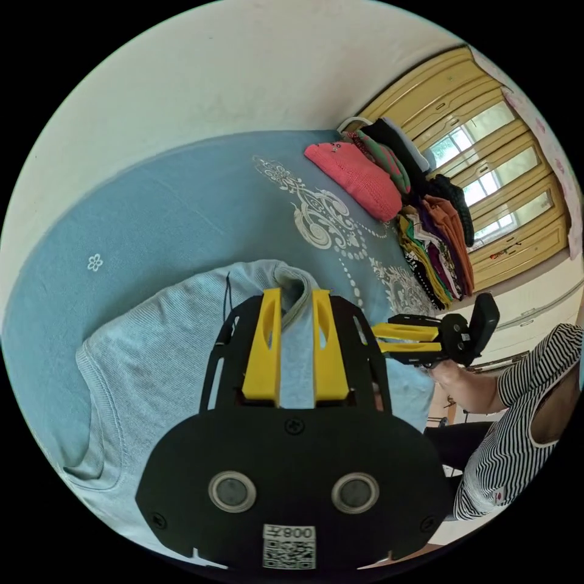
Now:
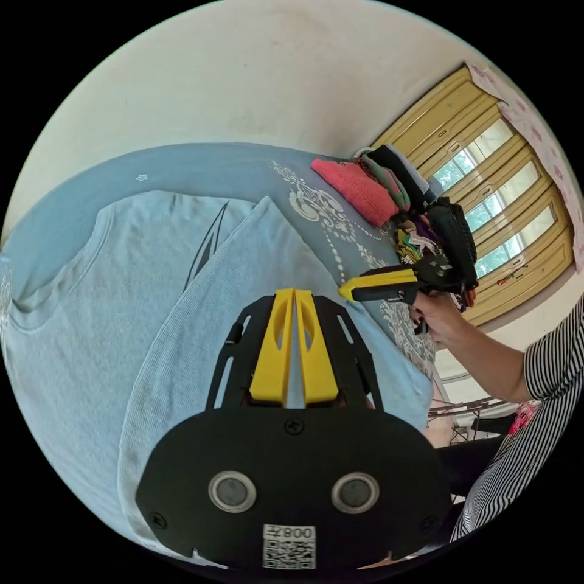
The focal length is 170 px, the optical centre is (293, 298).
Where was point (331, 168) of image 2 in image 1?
[328, 155]
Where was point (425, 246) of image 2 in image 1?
[430, 242]
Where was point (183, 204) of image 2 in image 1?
[174, 299]
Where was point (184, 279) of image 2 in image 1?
hidden
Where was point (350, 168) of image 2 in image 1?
[348, 152]
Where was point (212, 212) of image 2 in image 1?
[216, 296]
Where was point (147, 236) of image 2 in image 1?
[155, 367]
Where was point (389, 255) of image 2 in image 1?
[395, 253]
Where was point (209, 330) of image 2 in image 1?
hidden
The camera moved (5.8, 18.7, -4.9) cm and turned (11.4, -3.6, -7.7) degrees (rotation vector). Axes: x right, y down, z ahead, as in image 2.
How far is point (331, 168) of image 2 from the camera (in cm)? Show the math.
In image 1: (328, 155)
Lens distortion: too large to triangulate
Depth ≈ 60.9 cm
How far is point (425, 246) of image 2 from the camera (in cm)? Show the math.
In image 1: (430, 242)
Lens distortion: too large to triangulate
Depth ≈ 60.6 cm
